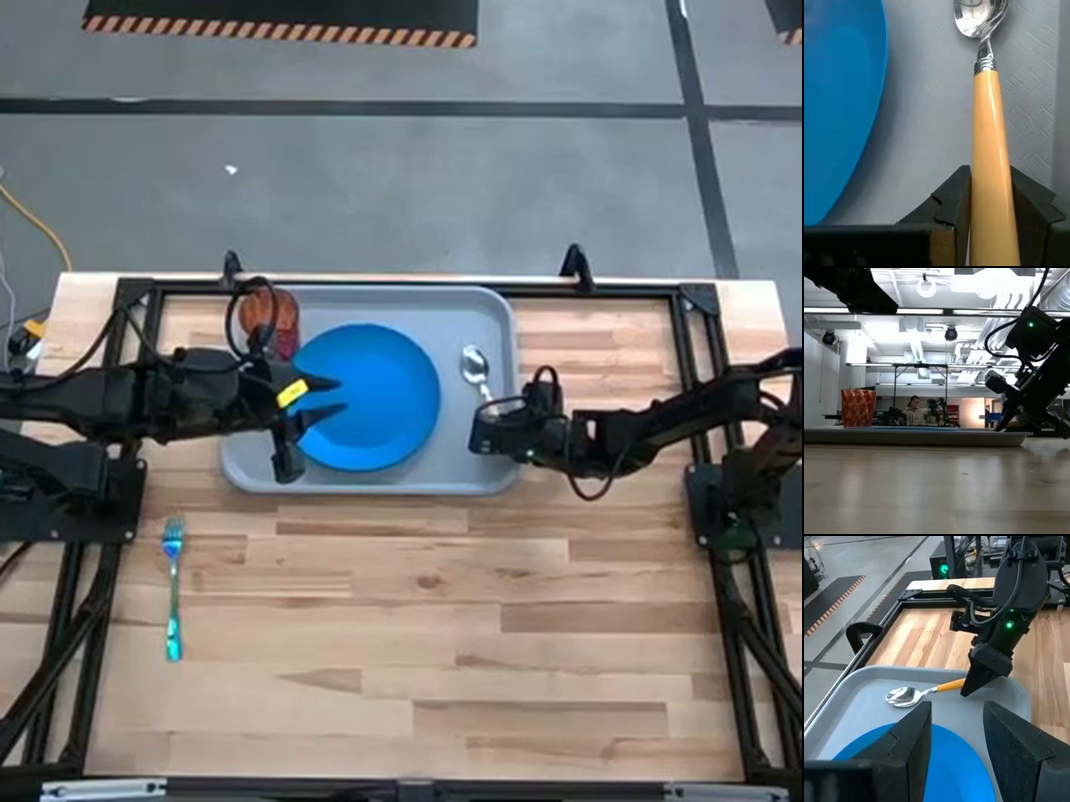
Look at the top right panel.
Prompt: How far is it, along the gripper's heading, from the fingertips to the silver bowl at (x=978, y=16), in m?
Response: Roughly 0.061 m.

